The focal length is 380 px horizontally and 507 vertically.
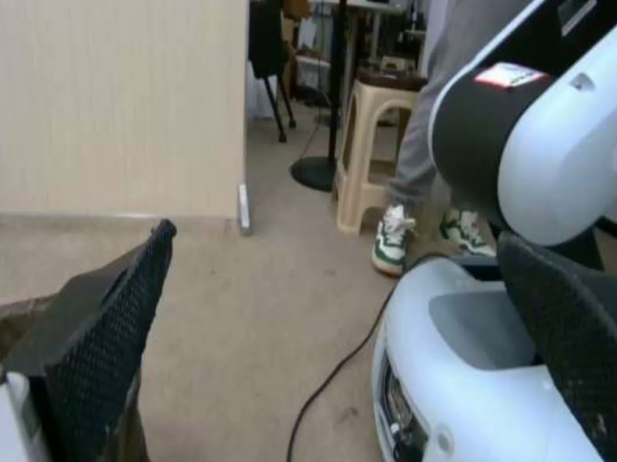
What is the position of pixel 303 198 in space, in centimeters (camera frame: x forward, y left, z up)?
(169.7, 2.4, 10.8)

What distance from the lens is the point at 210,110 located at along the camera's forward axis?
1.327 metres

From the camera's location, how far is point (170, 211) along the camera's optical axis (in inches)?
54.68

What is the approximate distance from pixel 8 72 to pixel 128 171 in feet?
1.279

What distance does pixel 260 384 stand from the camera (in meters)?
0.804

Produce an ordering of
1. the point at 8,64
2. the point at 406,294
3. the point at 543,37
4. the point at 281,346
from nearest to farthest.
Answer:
the point at 543,37 < the point at 406,294 < the point at 281,346 < the point at 8,64

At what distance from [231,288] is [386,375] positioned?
0.543 m

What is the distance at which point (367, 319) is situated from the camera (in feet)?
3.394

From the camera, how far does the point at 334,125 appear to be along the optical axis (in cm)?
184.0

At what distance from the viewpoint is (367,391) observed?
2.682 ft

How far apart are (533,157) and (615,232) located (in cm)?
175.3

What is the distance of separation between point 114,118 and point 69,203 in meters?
0.277

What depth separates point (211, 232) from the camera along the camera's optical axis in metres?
1.334

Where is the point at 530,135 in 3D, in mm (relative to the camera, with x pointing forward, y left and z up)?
(403, -233, 76)

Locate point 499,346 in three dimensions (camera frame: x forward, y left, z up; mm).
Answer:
(618, -313, -142)

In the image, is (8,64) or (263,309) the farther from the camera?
(8,64)

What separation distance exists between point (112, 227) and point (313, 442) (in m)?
0.940

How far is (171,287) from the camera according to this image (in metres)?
1.057

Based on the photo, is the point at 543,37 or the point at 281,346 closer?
the point at 543,37

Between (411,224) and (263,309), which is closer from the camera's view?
(263,309)

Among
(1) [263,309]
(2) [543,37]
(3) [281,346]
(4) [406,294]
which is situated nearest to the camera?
(2) [543,37]

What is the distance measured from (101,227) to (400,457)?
1130 mm

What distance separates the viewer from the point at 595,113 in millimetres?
383
